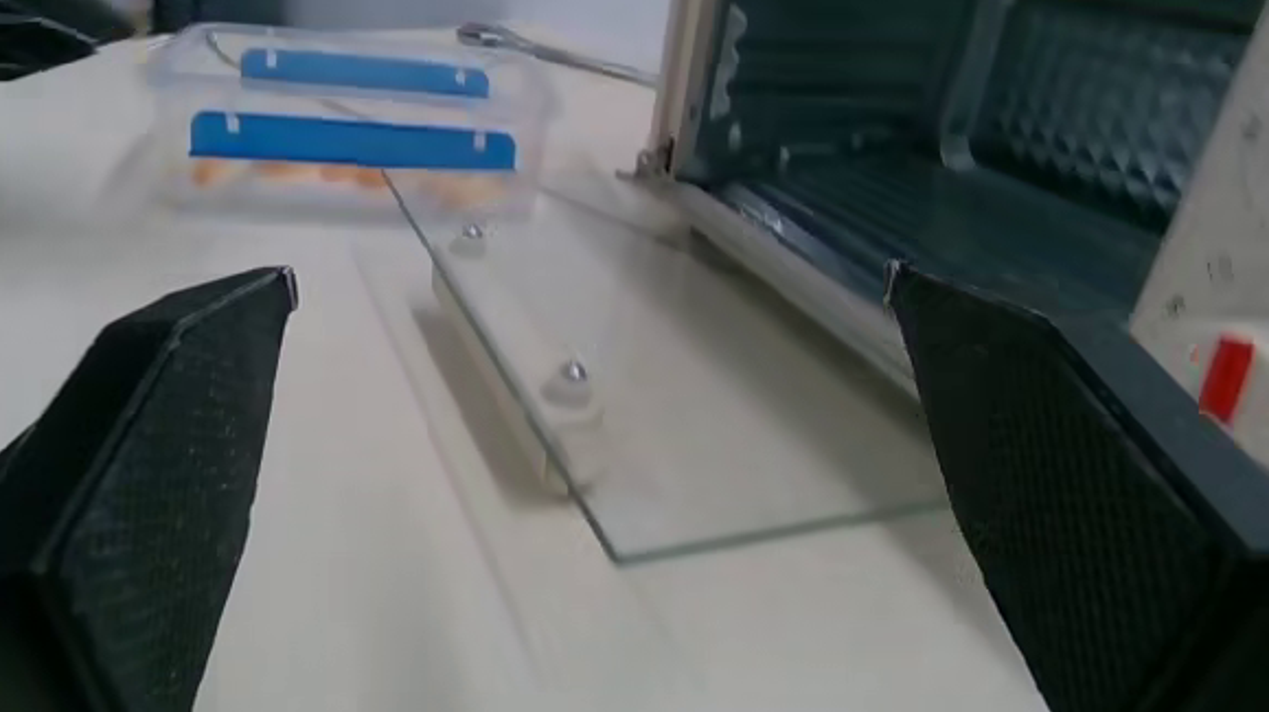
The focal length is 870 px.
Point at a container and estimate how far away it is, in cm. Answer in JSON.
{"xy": [288, 123], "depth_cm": 39.8}
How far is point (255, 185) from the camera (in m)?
0.48
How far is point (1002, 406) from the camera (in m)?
0.08
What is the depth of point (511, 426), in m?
0.29
